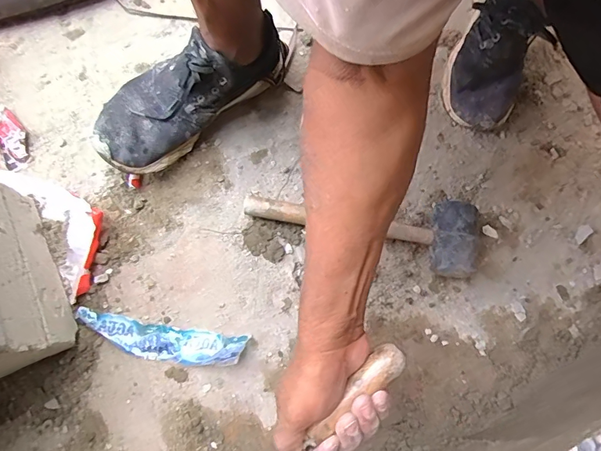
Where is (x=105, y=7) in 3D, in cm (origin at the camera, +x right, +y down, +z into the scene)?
(-28.9, -32.4, 62.1)

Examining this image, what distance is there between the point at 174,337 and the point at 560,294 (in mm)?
502

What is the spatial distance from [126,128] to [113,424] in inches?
13.44

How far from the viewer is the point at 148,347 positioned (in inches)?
19.57

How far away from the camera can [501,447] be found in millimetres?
390

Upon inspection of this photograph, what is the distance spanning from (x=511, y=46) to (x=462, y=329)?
14.86 inches

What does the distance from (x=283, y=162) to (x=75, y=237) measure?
0.281 meters

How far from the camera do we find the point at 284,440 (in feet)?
1.204

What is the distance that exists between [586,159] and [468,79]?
21.7 centimetres

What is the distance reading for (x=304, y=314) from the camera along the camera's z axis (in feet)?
1.213

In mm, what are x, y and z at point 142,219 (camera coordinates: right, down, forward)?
(-202, -7, 535)

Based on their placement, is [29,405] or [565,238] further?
[565,238]

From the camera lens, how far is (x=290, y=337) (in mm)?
517

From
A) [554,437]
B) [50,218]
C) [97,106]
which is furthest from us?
[97,106]

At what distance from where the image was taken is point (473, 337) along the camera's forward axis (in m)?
0.530

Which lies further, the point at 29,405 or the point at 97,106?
the point at 97,106

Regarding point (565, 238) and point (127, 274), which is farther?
point (565, 238)

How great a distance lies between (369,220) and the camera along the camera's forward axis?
34.9cm

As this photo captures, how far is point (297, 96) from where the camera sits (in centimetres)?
60.2

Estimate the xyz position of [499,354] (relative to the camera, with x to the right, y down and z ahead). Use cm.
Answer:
(24.9, 16.2, 52.6)

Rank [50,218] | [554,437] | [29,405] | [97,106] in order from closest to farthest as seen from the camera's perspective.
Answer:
[554,437]
[29,405]
[50,218]
[97,106]

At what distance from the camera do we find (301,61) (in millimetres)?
616

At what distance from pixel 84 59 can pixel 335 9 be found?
1.626ft
